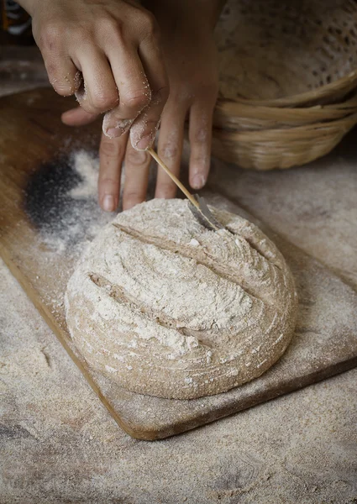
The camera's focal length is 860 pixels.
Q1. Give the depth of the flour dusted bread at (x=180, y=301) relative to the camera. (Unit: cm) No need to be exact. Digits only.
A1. 77

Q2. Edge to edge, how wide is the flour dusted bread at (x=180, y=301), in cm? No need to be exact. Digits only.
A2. 21

